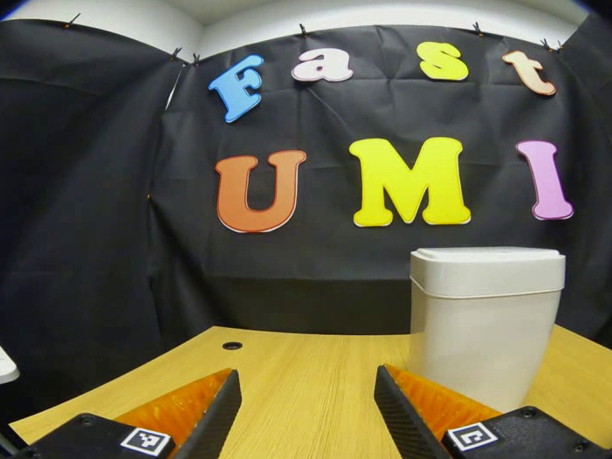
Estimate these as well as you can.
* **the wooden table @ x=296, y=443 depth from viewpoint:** 26 centimeters
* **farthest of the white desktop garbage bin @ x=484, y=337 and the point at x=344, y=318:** The point at x=344, y=318
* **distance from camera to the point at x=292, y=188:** 81 centimeters
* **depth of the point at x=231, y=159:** 84 centimeters
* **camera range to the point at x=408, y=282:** 68 centimeters
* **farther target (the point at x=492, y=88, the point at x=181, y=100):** The point at x=181, y=100
